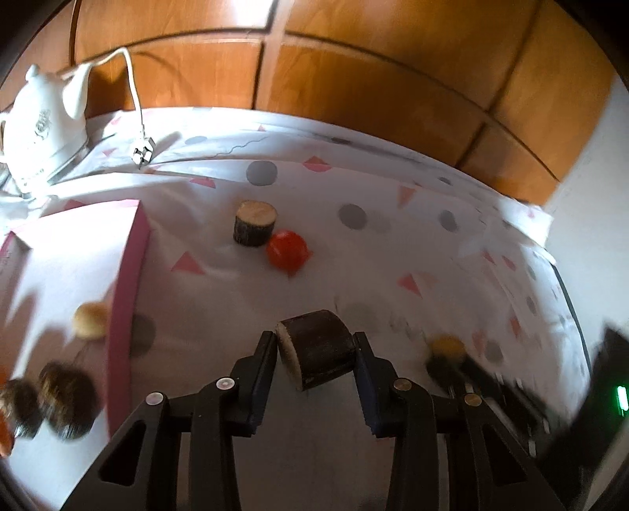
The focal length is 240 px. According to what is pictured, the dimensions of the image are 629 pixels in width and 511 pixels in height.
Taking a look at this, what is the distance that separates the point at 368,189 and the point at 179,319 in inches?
8.61

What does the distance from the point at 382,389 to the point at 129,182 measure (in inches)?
10.41

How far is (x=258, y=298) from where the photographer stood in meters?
0.160

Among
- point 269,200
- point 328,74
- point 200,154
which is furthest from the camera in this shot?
point 328,74

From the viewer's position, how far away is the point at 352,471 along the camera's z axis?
0.105 metres

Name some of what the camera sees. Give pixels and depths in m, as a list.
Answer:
- dark bark-skinned log slice (319, 354): 0.099 m

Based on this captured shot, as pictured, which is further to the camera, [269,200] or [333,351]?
[269,200]

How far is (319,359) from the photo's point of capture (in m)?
0.099

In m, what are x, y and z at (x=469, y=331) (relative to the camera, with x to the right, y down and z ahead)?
(0.150, 0.055, 0.191)

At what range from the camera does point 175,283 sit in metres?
0.146

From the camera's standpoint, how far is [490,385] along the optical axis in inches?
4.94

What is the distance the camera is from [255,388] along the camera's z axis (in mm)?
75

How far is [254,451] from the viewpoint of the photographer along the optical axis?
10.1 centimetres

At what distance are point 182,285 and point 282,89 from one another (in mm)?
313

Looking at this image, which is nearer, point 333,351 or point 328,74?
point 333,351

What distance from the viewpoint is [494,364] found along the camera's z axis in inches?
6.84

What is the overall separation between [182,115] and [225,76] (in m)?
0.085

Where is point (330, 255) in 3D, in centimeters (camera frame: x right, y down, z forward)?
(1.5, -1.5, 20.1)
